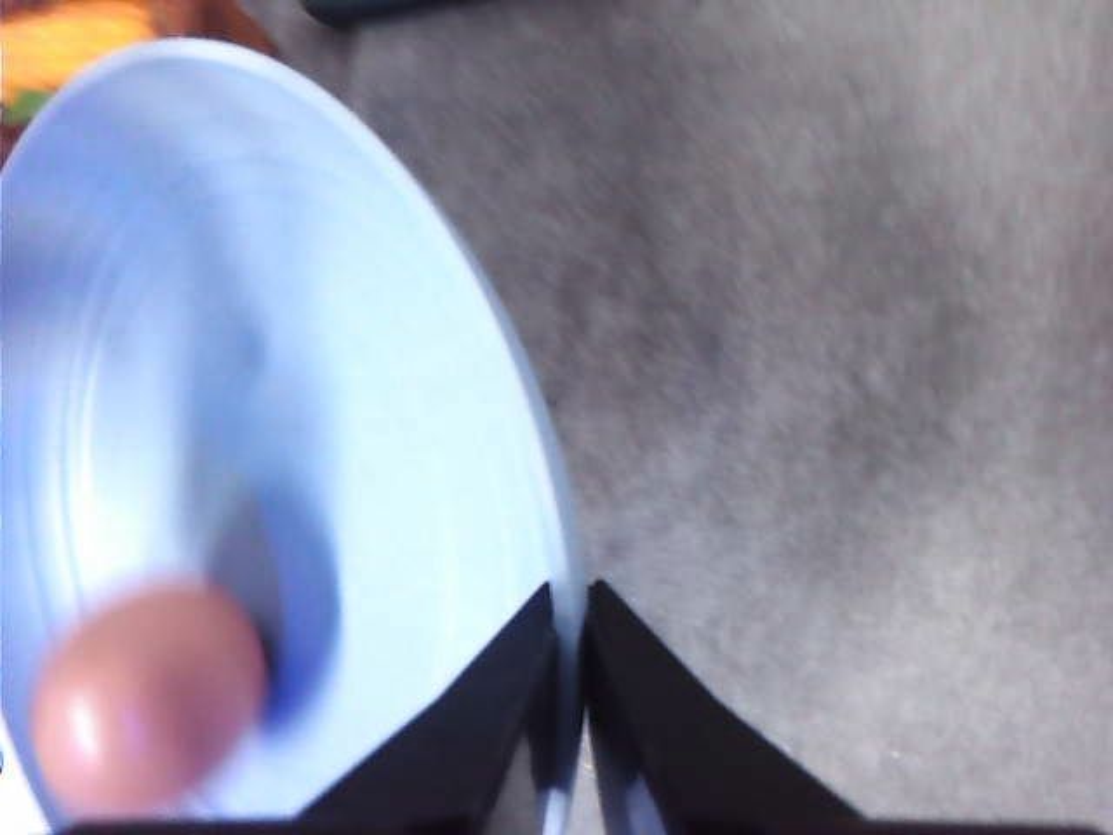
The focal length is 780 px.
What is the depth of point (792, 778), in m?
0.071
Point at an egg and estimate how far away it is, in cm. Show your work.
Position in the image: (148, 696)
Edge pixels: (79, 629), (210, 771)
Span in the image = sqrt((210 - 79)^2 + (771 - 629)^2) = 193 px
Real span: about 4.1 cm
Distance = focal length * real span / span in the image = 780 * 4.1 / 193 = 16.6 cm
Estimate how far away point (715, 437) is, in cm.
20.7
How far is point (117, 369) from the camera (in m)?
0.198
